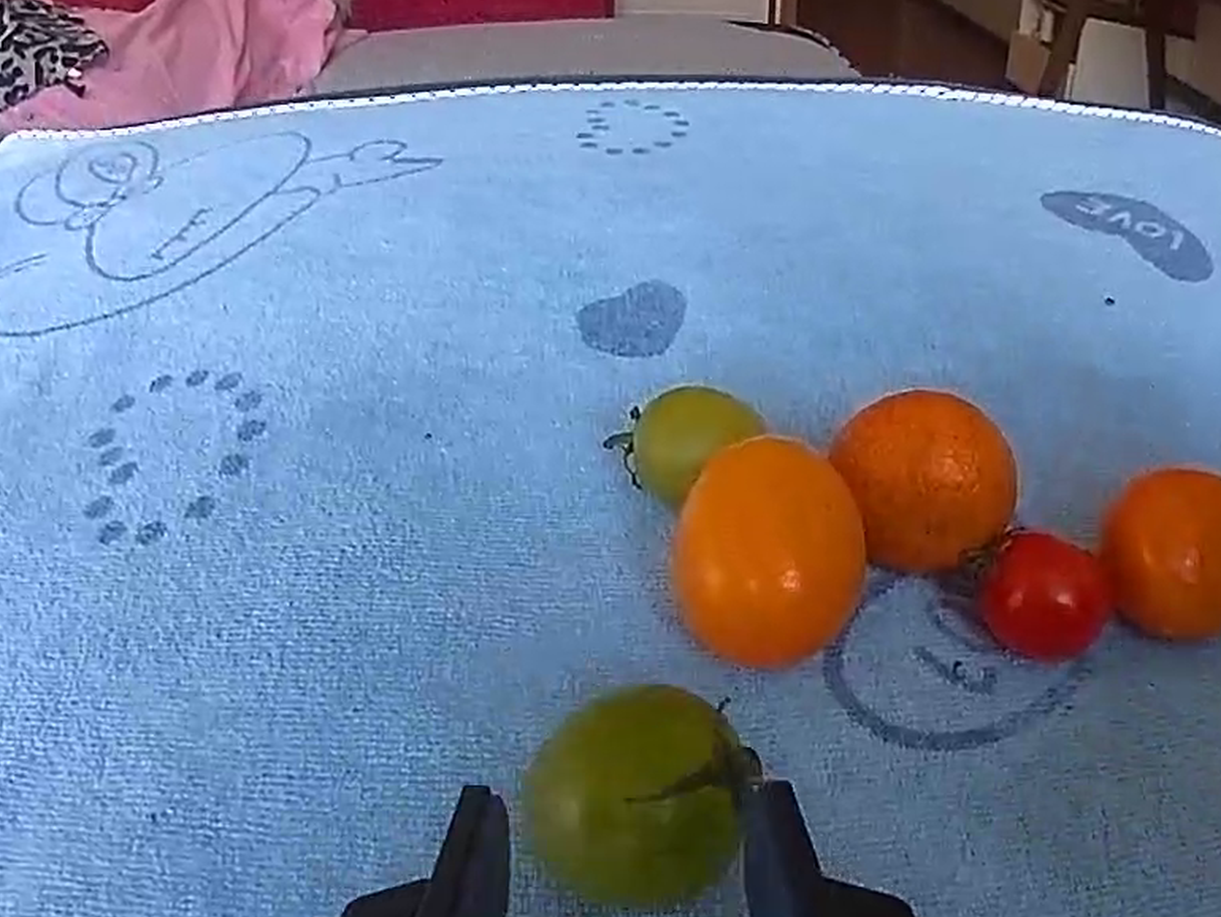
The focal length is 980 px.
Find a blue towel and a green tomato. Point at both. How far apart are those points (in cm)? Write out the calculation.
Blue towel: at (102, 608), depth ≈ 18.8 cm
Green tomato: at (631, 787), depth ≈ 11.7 cm
Gap across the image ≈ 11.4 cm
Depth gap = 18.8 − 11.7 = 7.1 cm
Straight-line distance = √(gap across the image² + depth gap²) = √(11.4² + 7.1²) = 13.4 cm
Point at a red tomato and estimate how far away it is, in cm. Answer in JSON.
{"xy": [1045, 594], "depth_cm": 17.7}
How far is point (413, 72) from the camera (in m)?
1.68
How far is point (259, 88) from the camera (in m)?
1.46
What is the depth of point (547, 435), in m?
0.23
